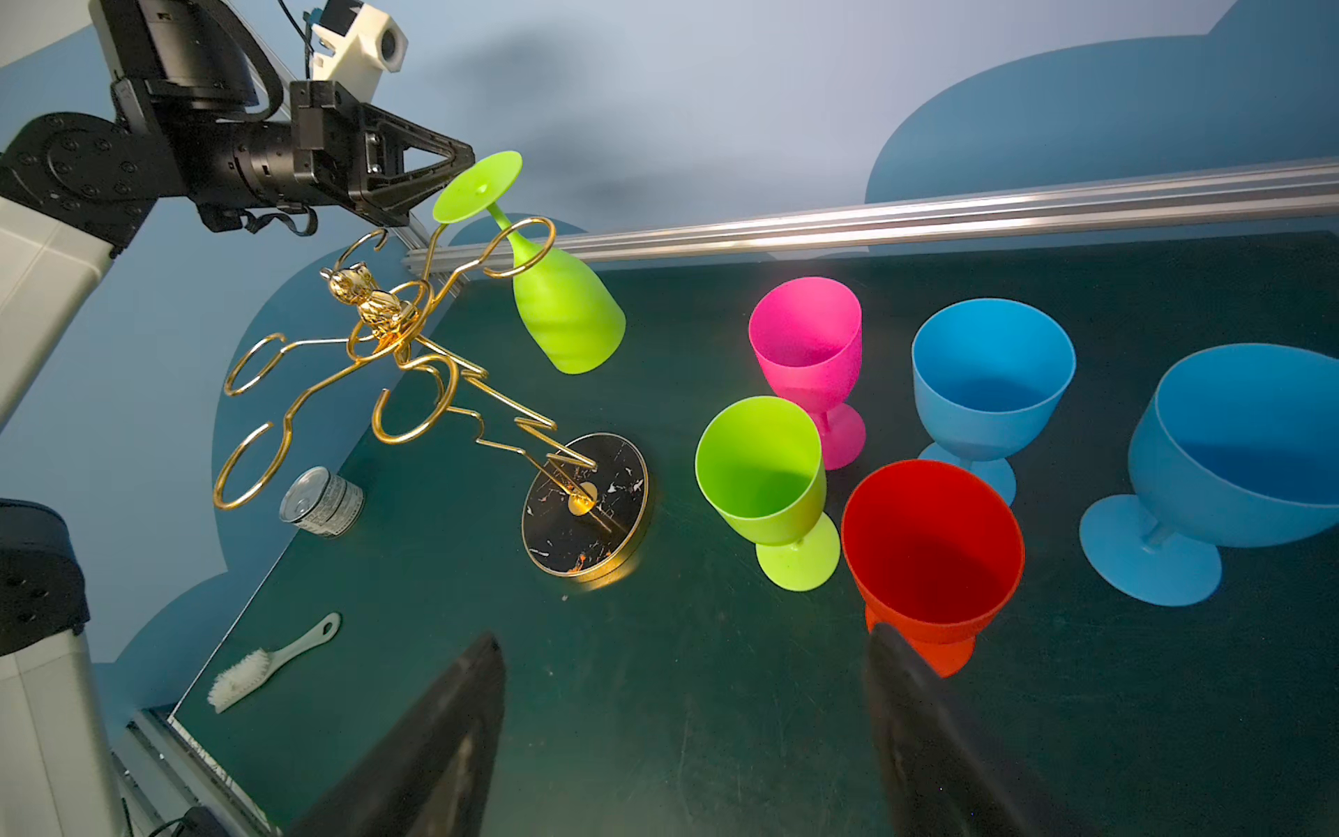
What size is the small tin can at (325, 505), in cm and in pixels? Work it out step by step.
True span ≈ 9.5 cm
Edge pixels: (291, 486), (353, 522)
Apparent span = √((353 - 291)² + (522 - 486)²) = 72 px
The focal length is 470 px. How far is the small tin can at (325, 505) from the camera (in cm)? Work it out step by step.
Distance = focal length × true span / apparent span = 470 × 9.5 / 72 = 62.0 cm
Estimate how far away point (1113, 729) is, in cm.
29.6
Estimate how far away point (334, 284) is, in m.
0.284
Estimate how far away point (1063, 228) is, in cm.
45.0
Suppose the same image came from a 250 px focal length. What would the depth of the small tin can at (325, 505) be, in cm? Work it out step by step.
Distance = focal length × true span / apparent span = 250 × 9.5 / 72 = 33.0 cm
